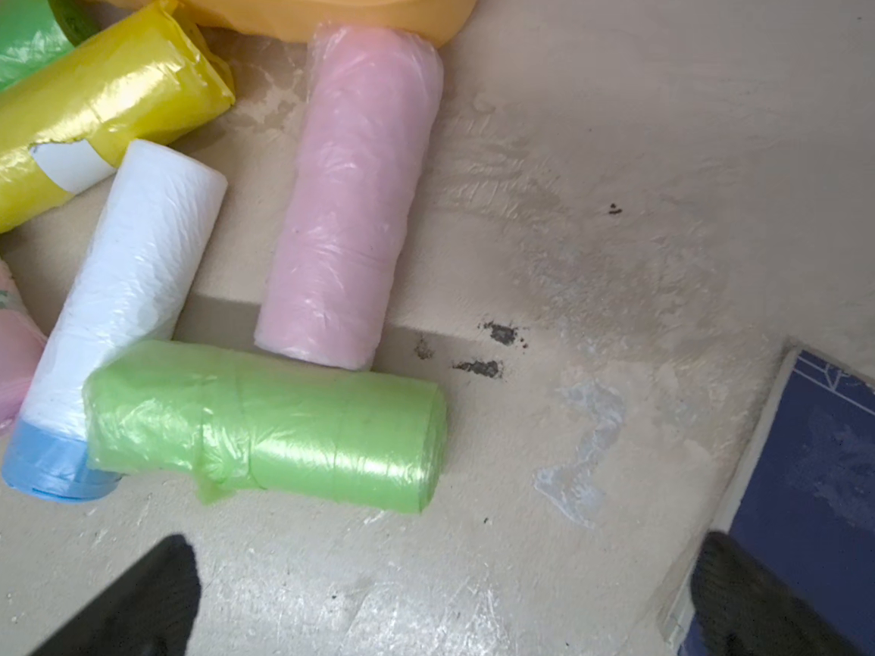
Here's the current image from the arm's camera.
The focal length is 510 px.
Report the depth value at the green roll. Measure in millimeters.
200 mm.

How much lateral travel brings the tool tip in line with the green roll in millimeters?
70 mm left.

